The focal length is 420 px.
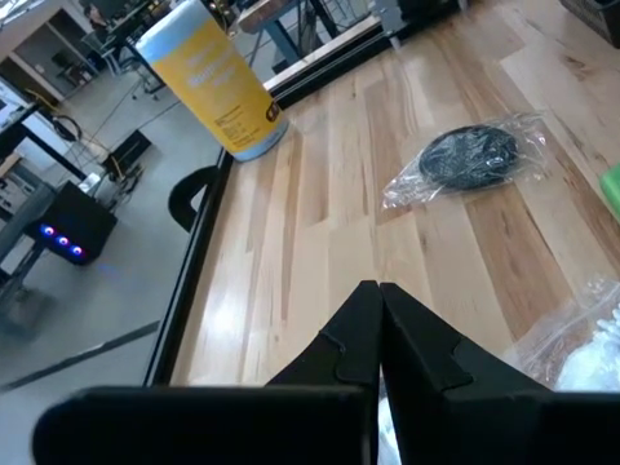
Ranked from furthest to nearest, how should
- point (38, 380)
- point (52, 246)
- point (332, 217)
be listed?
1. point (52, 246)
2. point (38, 380)
3. point (332, 217)

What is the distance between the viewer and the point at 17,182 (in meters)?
3.723

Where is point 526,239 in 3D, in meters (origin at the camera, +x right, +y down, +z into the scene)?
(0.154, 0.005, 0.287)

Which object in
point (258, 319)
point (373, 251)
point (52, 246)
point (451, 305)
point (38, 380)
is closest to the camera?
point (451, 305)

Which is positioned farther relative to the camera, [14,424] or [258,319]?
[14,424]

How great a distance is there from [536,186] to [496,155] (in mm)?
50

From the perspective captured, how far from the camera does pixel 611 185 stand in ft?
0.824

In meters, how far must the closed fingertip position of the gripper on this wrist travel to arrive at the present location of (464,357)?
0.044

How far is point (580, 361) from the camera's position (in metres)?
0.206

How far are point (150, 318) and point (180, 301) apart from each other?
2.063 metres

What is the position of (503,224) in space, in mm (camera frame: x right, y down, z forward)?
(147, -6, 308)

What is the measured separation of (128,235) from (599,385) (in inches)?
141.22

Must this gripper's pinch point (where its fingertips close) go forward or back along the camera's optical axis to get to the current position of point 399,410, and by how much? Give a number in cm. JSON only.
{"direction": "back", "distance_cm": 2.6}

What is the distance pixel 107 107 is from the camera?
5509 mm

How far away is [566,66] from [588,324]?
275 mm

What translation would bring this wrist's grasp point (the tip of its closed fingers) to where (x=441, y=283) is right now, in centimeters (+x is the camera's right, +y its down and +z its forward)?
(8.0, 1.8, 19.8)

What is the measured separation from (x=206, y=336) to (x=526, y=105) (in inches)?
15.23

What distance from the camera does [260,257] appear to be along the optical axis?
47.2 centimetres

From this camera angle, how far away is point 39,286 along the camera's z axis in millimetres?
3792

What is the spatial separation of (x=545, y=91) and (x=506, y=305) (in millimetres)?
230

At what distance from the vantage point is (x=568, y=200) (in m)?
0.285

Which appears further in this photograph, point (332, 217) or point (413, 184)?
point (332, 217)

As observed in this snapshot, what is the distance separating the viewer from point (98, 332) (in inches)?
103.28

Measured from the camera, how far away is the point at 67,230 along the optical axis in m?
3.326

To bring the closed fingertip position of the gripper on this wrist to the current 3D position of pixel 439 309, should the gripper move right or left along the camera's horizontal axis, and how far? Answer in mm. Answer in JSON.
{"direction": "right", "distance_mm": 75}

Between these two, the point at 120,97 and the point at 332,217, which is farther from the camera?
the point at 120,97

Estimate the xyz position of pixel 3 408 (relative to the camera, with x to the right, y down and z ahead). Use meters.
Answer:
(-1.884, 1.088, 2.694)
